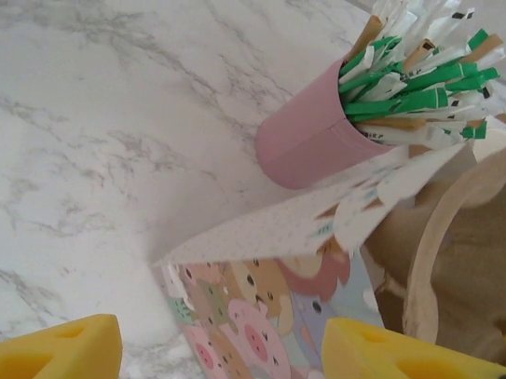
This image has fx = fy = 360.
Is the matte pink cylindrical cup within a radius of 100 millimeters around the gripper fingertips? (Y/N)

N

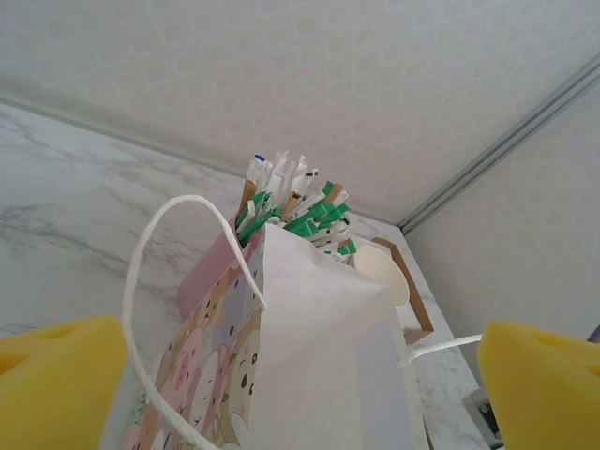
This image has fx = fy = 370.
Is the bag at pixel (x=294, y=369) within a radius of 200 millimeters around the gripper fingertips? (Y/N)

N

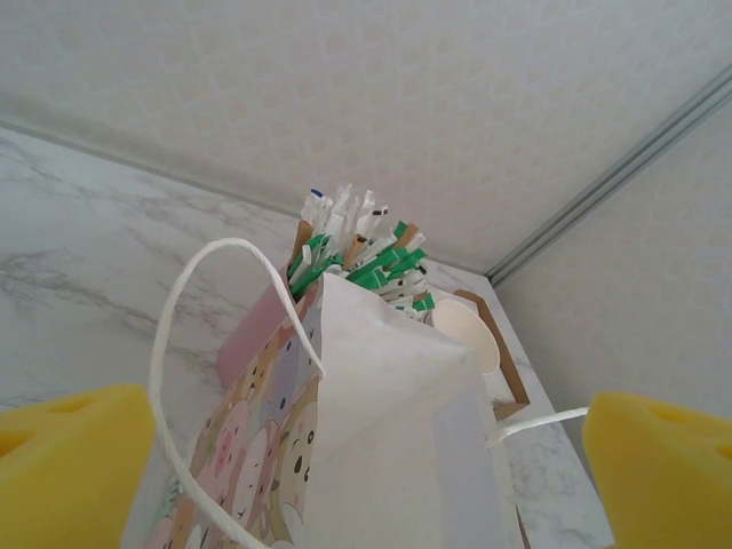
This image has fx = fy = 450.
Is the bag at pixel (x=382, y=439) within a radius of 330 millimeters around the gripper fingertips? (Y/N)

Y

